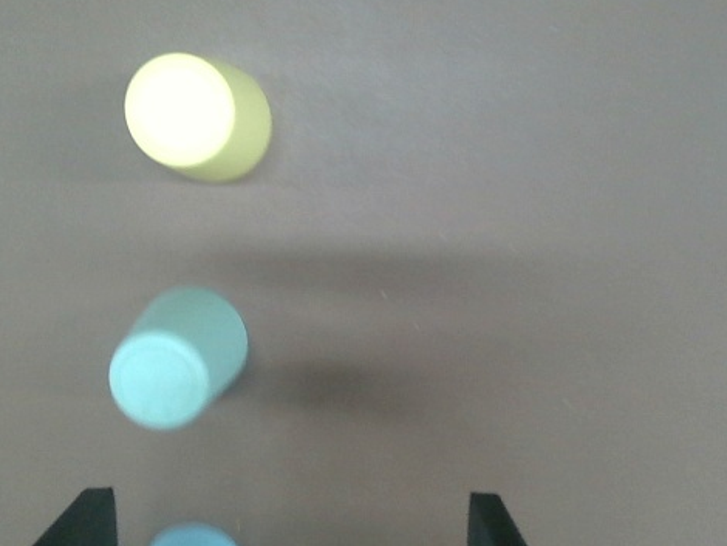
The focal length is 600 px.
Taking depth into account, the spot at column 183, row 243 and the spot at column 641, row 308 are 31.3 centimeters apart.
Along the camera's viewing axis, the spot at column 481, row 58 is 38.2 centimeters out.
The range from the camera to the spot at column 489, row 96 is 38.6 centimeters.
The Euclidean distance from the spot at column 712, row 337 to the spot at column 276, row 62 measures 34.7 centimeters.
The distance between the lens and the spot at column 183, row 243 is 39.4 centimeters.
